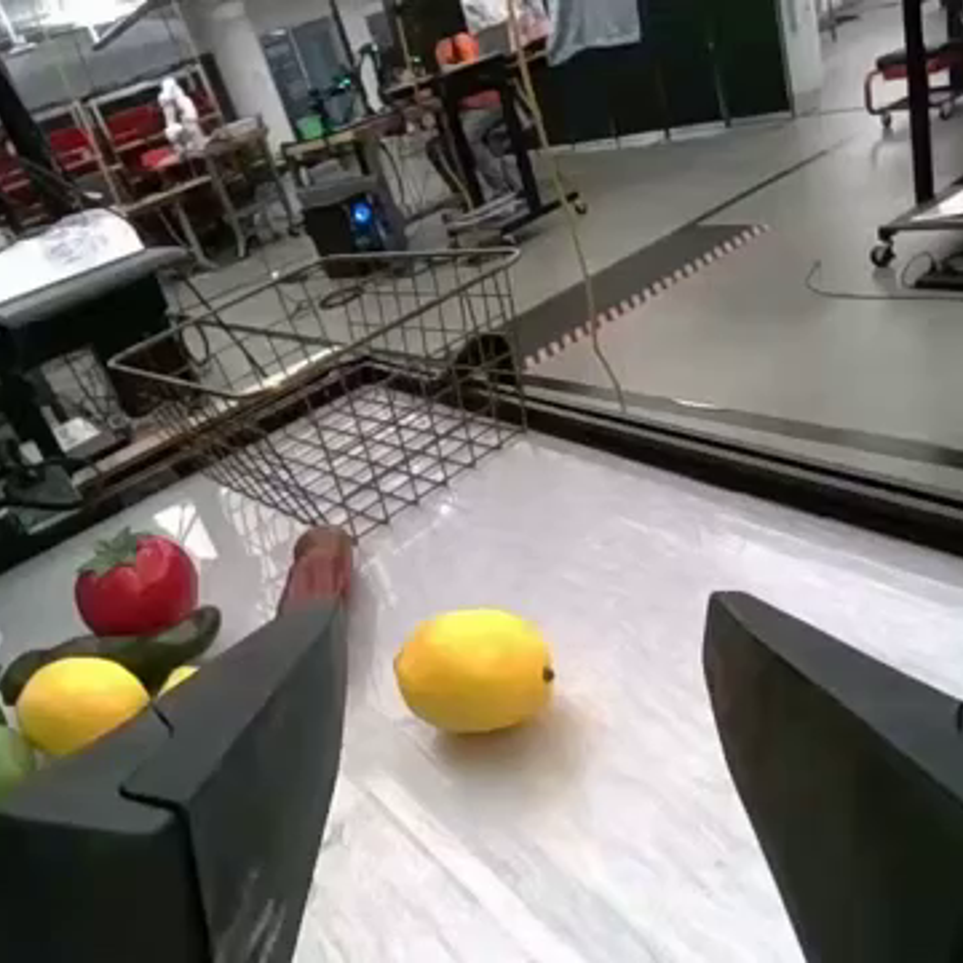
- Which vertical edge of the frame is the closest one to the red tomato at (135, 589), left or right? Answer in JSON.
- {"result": "left"}
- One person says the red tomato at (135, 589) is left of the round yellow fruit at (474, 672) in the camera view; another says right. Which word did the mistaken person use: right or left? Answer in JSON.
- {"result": "right"}
